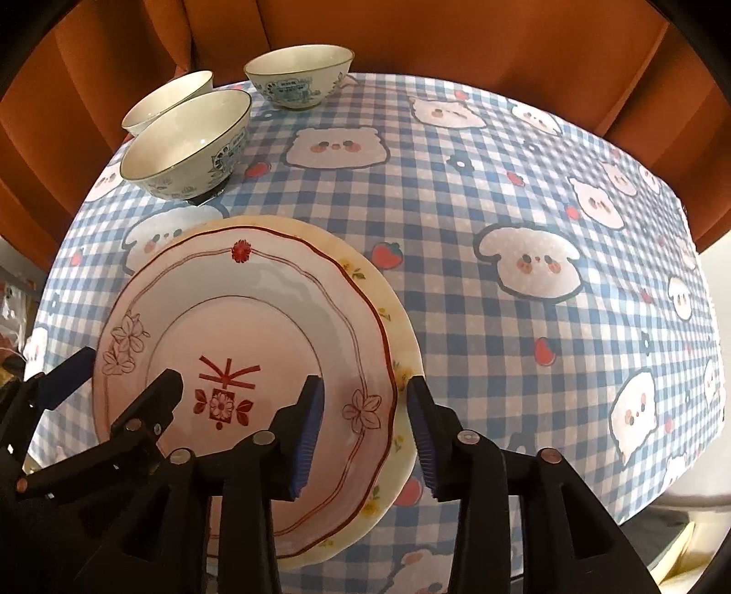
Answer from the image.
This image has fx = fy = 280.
Query: Which is closest to the camera between pixel (x=301, y=365) and pixel (x=584, y=245)? Use a full sentence.
Result: Of pixel (x=301, y=365) and pixel (x=584, y=245), the one in front from the camera's view is pixel (x=301, y=365).
Query: Need depth of pixel (x=405, y=342) from the camera. Use a full sentence.
Result: The camera depth at pixel (x=405, y=342) is 5.2 inches.
Query: Which of the two, pixel (x=438, y=257) or pixel (x=413, y=538), is further from the camera? Use a full sentence.
Result: Of pixel (x=438, y=257) and pixel (x=413, y=538), the one with the larger depth is pixel (x=438, y=257).
Query: pixel (x=410, y=217) further than 20 inches from cam
Result: nope
Query: Tell me the distance between the camera and pixel (x=359, y=529). Use a full sentence.
Result: Relative to the camera, pixel (x=359, y=529) sits at a depth of 3.9 inches.
